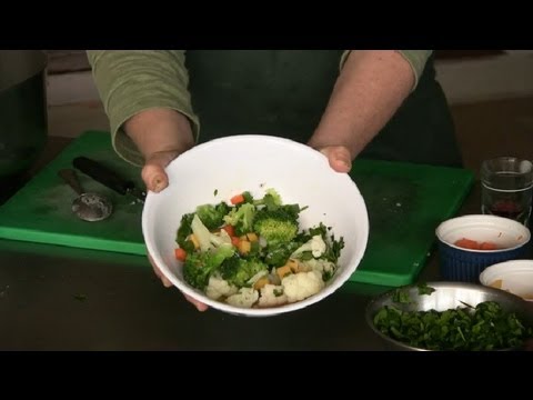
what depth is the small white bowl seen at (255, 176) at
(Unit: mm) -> Roughly 1779 millimeters from the viewpoint.
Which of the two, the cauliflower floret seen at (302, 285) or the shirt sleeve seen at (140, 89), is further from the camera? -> The shirt sleeve lies farther out.
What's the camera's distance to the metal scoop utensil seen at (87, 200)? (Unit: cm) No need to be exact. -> The camera is 190 centimeters from the metal scoop utensil seen at (87, 200).
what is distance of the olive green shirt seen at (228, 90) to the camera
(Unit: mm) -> Somewhere near 2090 millimeters.
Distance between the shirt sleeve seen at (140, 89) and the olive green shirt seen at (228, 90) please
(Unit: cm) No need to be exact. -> Roughly 20 centimeters in a straight line.
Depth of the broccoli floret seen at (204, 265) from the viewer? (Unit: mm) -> It's 1670 millimeters away.
